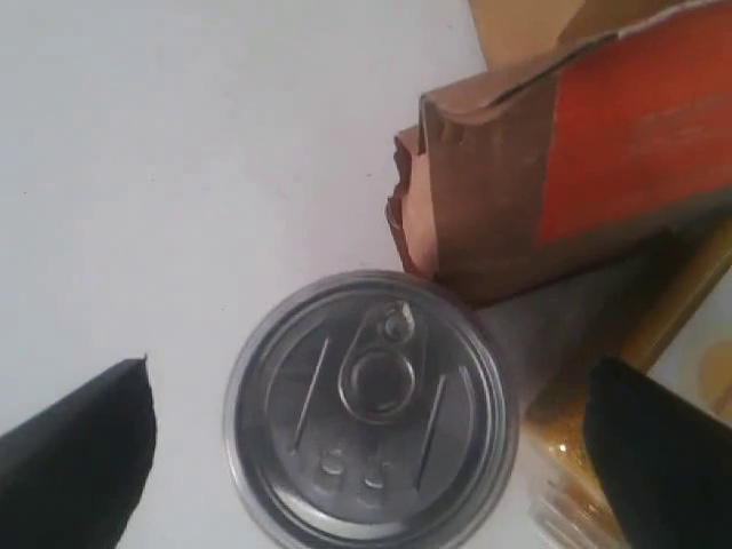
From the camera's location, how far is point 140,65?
31.6 cm

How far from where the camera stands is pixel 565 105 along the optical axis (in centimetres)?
13.8

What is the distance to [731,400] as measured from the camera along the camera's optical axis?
0.20 m

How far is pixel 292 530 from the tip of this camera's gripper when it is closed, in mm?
52

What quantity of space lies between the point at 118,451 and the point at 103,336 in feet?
0.66

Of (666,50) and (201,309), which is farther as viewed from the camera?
(201,309)

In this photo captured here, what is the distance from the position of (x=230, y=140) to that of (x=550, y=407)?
0.21 m

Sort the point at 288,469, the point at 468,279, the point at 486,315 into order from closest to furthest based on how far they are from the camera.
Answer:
the point at 288,469 < the point at 468,279 < the point at 486,315

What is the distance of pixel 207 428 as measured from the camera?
0.28 meters

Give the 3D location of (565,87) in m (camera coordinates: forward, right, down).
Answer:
(0.137, 0.049, -0.039)

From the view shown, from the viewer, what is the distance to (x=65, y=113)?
31.0 centimetres

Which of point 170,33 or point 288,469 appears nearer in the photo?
point 288,469

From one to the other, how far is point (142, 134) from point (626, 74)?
0.819ft

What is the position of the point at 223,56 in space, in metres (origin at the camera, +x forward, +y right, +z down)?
(0.317, -0.079, -0.108)

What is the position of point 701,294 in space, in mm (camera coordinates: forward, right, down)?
(212, 126, 17)

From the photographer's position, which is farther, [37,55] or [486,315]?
[37,55]

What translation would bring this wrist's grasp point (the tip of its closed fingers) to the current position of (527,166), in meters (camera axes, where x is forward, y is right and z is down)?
(0.023, 0.040, -0.053)

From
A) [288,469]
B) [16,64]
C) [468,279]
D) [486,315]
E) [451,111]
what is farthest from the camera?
[16,64]

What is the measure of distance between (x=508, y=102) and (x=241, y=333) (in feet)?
0.65

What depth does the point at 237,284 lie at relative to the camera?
290 millimetres

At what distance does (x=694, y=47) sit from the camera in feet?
0.47

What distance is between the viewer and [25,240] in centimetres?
29.6

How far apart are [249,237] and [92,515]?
20.7cm

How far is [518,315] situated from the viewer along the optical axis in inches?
10.73

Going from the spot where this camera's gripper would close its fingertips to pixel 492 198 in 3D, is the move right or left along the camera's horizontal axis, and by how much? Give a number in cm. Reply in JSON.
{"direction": "right", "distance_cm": 3.2}

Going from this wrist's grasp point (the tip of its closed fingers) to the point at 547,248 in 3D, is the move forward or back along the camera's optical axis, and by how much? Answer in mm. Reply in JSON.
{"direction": "forward", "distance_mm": 50}

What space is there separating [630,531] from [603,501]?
0.371 ft
